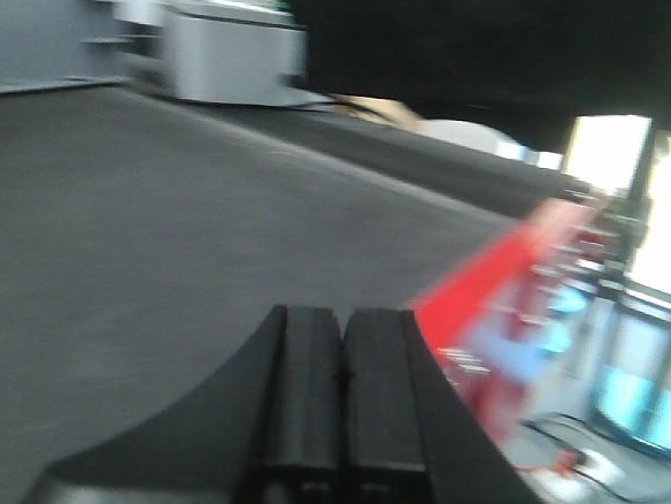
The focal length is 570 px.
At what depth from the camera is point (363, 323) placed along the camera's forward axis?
11.0 cm

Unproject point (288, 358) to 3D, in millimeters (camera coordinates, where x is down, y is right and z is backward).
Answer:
(19, -8, -102)

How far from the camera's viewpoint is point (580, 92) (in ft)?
2.305

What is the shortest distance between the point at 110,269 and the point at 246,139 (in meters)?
0.430

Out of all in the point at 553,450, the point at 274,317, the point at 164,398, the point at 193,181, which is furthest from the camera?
the point at 553,450

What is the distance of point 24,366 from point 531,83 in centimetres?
64.0

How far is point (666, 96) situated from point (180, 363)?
0.710 m

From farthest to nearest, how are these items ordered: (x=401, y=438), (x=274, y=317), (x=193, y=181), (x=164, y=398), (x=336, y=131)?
(x=336, y=131)
(x=193, y=181)
(x=164, y=398)
(x=274, y=317)
(x=401, y=438)

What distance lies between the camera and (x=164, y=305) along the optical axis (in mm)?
398

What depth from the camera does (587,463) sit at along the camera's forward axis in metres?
1.426

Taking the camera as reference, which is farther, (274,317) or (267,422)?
(274,317)

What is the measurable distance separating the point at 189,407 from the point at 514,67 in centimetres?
73.0

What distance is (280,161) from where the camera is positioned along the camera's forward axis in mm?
759

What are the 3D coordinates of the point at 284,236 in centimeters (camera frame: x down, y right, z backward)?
(-1.5, -4.8, -53.2)

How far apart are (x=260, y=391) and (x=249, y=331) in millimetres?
302

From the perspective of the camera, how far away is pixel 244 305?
412 millimetres

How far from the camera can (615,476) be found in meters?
1.406

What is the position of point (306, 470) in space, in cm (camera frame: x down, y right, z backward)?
(2.9, -0.4, -7.8)

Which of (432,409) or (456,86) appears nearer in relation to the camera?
(432,409)

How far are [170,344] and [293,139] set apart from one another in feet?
1.807

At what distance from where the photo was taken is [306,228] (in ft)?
1.816

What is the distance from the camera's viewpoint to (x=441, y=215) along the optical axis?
66.5cm

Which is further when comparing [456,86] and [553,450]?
[553,450]
